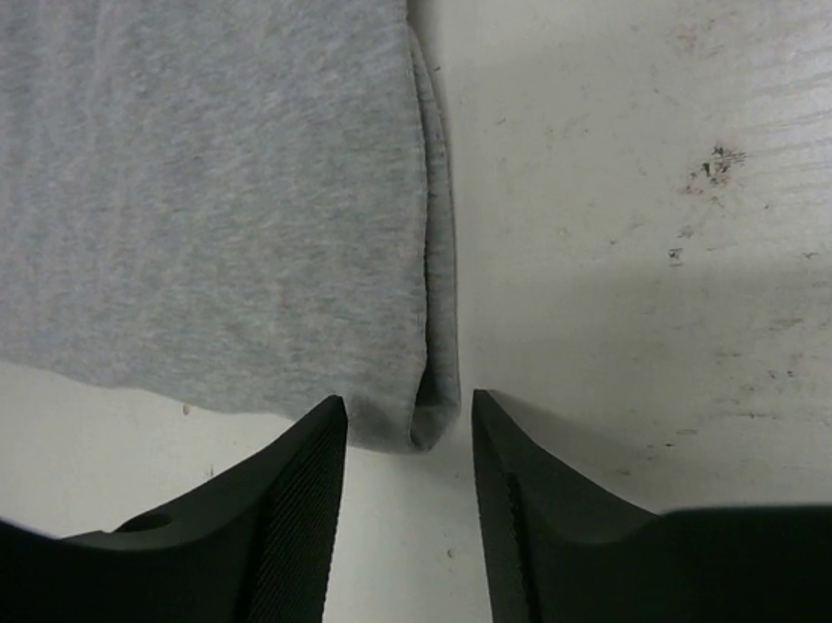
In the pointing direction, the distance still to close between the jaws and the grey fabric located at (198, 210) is 0.08 m.
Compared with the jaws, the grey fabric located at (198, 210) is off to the left.
